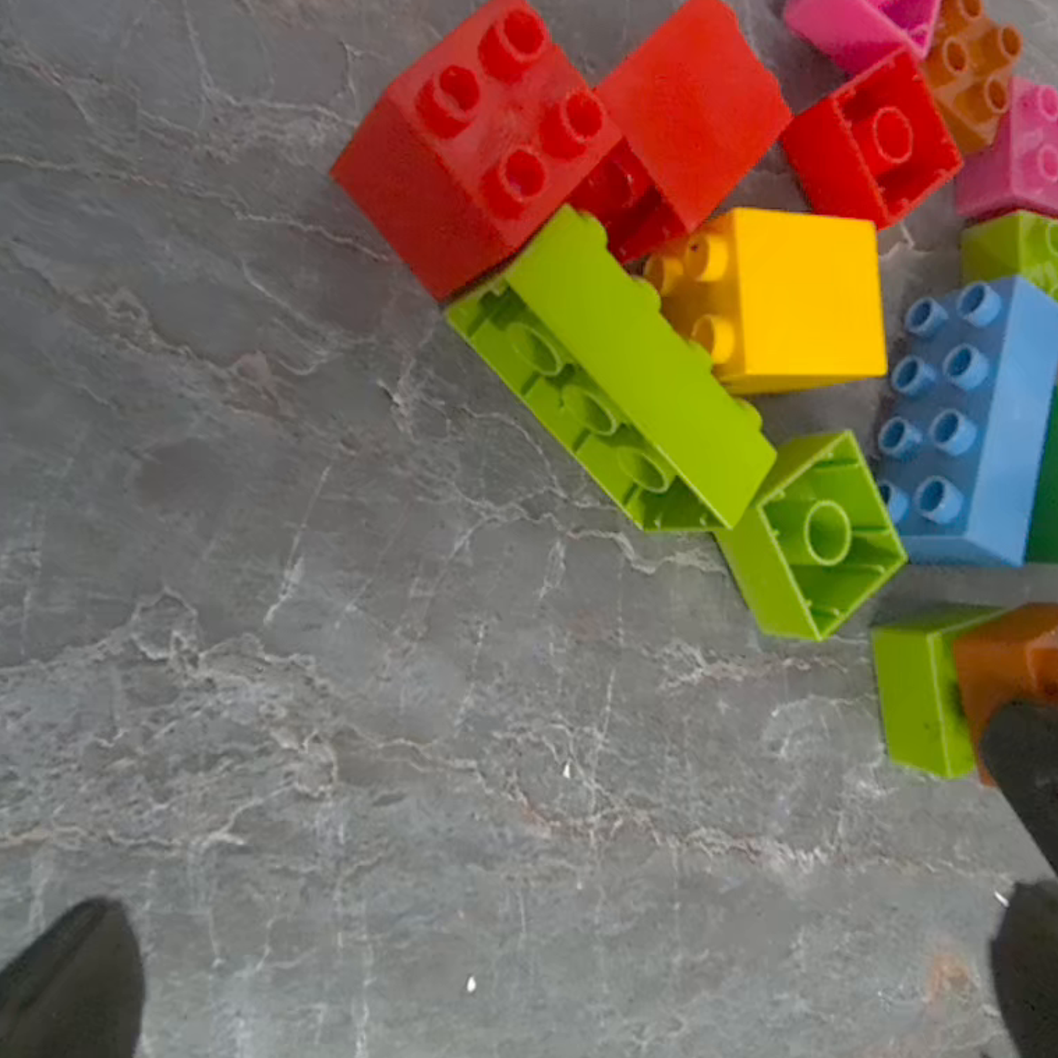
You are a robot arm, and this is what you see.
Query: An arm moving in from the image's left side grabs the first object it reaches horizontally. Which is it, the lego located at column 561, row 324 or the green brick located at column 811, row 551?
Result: The lego.
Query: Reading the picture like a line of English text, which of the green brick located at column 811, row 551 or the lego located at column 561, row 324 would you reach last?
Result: The green brick.
